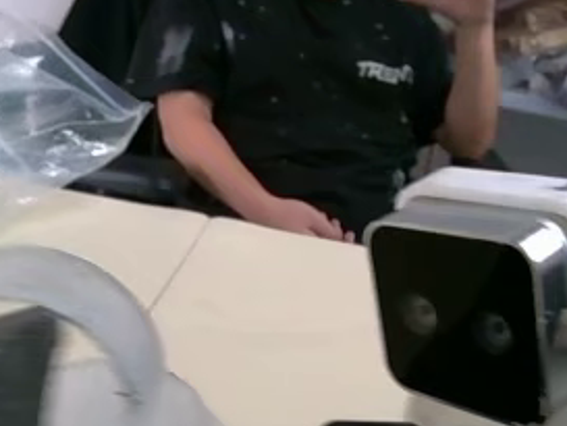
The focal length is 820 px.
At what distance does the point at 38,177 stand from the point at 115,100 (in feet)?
0.289

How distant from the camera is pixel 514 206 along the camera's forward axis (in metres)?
0.160

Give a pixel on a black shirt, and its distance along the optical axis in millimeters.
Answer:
(320,65), 1106 millimeters

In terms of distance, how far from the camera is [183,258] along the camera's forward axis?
1.949 feet

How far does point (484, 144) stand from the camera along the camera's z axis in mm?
1190

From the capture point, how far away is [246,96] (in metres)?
1.113

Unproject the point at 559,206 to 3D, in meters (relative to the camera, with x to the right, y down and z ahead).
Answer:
(0.051, -0.001, 0.154)

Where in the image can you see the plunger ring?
(117, 318)

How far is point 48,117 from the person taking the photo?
24.63 inches

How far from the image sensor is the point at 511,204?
0.160m

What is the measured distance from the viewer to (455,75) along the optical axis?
114.8 cm

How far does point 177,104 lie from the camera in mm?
1078

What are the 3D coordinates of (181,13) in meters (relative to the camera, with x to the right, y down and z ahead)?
(-0.133, -0.258, 1.077)
